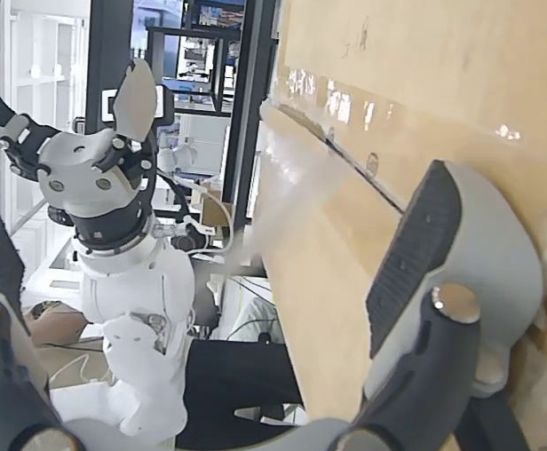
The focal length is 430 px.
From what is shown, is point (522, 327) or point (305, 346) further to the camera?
point (305, 346)

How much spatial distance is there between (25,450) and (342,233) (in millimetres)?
156

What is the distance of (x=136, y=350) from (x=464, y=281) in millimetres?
385

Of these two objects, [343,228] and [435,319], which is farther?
[343,228]

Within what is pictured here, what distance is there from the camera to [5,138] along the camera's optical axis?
0.290 m

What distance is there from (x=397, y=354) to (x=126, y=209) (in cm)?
29.0

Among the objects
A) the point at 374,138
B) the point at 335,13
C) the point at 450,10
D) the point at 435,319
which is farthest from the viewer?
the point at 335,13

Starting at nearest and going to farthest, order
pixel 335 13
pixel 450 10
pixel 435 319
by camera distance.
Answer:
pixel 435 319, pixel 450 10, pixel 335 13

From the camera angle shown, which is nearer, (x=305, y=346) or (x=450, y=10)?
(x=450, y=10)

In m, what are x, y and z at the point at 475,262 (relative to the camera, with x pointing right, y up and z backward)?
(0.037, -0.007, -0.086)

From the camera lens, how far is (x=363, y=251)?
0.176m

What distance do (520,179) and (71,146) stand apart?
0.302 metres

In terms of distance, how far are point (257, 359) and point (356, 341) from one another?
97.0 centimetres

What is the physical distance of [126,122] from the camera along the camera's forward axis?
277mm

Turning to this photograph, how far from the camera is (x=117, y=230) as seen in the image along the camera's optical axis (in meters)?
0.346

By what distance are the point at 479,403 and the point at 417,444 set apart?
0.077 feet

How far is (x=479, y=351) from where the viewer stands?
0.088 metres

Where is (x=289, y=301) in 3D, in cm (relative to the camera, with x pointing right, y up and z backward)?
(0.8, -4.7, -27.1)

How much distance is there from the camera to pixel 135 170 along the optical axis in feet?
1.028

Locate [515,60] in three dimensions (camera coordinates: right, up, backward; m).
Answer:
(0.055, 0.036, -0.096)

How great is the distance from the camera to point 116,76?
92.3 centimetres

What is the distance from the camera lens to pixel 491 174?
0.105 metres

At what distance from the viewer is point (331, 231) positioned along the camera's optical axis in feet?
0.694
